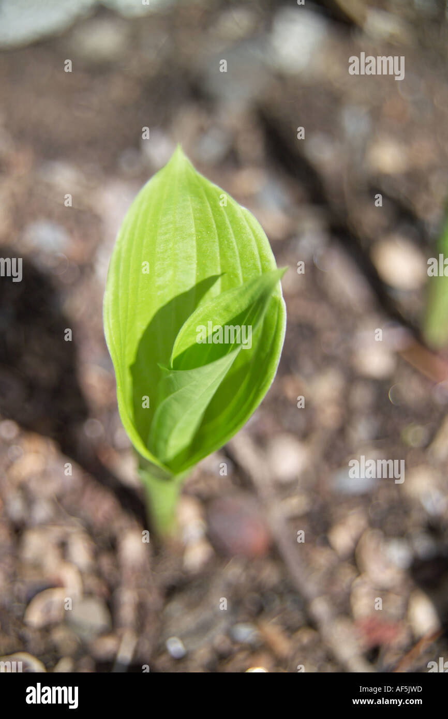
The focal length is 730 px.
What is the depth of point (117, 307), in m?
0.191
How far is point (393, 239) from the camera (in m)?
0.328
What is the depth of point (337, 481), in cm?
27.3
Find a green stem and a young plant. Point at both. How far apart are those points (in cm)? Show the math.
Green stem: at (161, 498), depth: about 22.5 cm
Young plant: at (190, 326), depth: about 18.2 cm
Offset in the image plane: about 5.3 cm
Depth offset = 22.5 - 18.2 = 4.3 cm
Distance = sqrt(offset in the image plane^2 + depth offset^2) = sqrt(5.3^2 + 4.3^2) = 6.8 cm
